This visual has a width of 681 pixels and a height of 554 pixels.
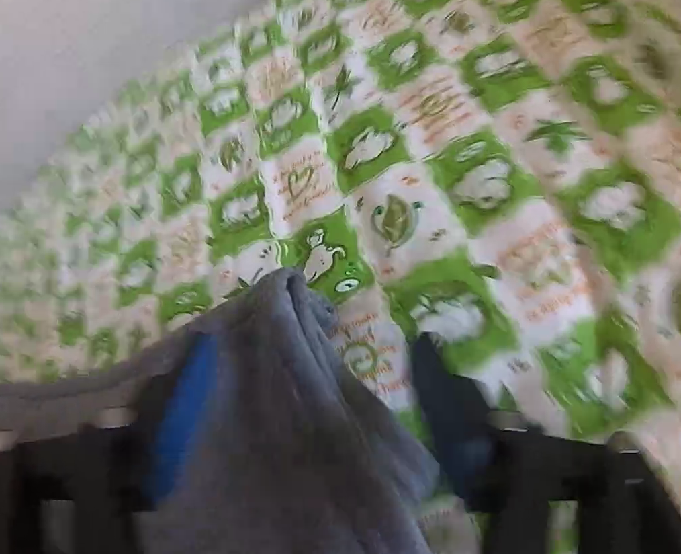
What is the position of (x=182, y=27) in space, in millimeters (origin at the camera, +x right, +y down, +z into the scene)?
(-152, -240, 326)

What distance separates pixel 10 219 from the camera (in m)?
0.353

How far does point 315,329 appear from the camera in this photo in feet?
0.509

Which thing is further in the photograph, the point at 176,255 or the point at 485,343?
the point at 176,255

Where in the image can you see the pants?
[301,426]

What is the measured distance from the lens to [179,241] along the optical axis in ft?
0.736

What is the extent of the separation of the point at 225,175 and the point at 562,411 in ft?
0.678

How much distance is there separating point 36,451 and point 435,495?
0.119 metres

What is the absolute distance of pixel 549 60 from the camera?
0.146 m

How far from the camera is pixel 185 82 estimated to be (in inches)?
10.59

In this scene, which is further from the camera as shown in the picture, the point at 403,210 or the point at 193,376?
the point at 403,210

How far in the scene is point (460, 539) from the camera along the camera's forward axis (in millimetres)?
118

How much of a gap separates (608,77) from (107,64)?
429 mm

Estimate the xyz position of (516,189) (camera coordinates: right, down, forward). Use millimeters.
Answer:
(70, -33, 149)

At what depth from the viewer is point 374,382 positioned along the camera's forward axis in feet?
0.511

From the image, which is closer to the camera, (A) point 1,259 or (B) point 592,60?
(B) point 592,60

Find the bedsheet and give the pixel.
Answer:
(583, 124)

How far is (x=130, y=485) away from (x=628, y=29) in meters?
0.229

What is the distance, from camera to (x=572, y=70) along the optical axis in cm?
14.0
